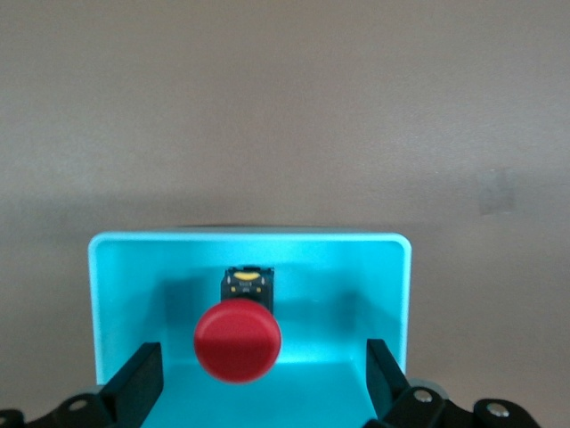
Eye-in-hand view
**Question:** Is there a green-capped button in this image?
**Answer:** nope

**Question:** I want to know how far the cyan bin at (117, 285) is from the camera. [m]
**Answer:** 0.165

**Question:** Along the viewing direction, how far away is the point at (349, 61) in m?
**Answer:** 0.213

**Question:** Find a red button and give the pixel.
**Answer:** (238, 339)

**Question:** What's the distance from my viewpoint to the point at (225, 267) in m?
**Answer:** 0.222

